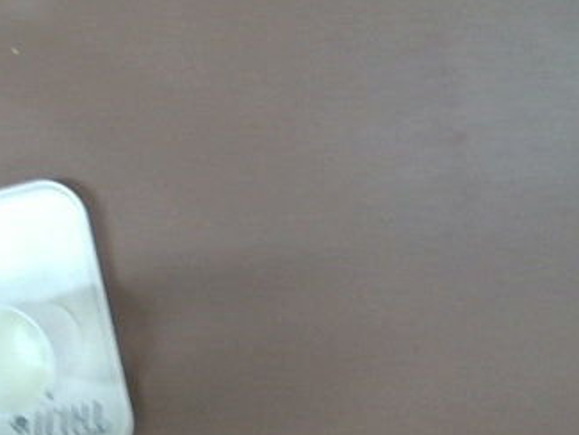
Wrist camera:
[request] I need the actual distance from the spot at (129, 45) to the spot at (367, 291), not the on-screen one. (in m)
[reply] 0.251
[request] How far is the spot at (228, 13) from me, looking through this camera? (in m)
[reply] 0.504
[request] Distance of the spot at (175, 79) from the lens? (in m)
[reply] 0.508
